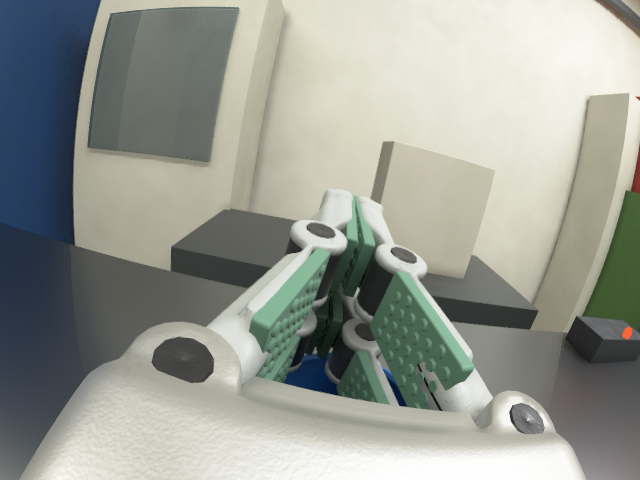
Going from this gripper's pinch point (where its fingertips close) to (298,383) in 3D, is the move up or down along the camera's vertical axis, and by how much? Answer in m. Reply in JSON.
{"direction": "down", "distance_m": 0.058}

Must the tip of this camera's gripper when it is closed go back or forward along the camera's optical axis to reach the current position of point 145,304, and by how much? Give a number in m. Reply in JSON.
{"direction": "forward", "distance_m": 0.289}

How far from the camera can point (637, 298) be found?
0.931m

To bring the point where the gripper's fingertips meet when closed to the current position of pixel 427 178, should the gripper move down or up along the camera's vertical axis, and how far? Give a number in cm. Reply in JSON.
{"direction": "up", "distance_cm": 17.8}

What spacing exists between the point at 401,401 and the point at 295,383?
0.162 feet

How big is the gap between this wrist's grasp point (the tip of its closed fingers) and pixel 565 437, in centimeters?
42.7

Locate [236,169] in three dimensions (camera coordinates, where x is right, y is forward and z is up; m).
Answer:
(-0.314, 1.146, 0.265)

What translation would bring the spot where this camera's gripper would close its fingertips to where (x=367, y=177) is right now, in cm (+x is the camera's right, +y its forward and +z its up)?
(21.7, 133.5, 30.3)

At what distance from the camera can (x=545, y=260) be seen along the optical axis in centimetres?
156.9

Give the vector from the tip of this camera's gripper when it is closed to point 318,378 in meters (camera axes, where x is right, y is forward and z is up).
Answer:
(-0.007, 0.012, -0.056)

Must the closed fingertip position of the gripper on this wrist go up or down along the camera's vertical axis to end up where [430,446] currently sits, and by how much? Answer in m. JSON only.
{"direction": "down", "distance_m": 0.017}

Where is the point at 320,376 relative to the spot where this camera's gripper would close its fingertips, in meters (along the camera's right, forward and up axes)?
(-0.006, 0.012, -0.055)

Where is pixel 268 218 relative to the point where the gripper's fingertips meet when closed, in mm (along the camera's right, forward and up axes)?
(-196, 1026, 88)

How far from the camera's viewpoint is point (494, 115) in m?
1.347

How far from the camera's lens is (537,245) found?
154.3cm

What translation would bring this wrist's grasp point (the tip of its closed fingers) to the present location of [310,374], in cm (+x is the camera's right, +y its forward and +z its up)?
(-1.1, 0.9, -5.3)

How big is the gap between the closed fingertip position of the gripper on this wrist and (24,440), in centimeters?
32.0

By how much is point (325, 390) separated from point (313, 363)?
26 mm

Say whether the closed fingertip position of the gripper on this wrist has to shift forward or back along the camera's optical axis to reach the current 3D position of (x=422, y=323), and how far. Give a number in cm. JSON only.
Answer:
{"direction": "back", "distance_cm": 6.3}

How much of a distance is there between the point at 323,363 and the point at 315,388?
2.2 centimetres
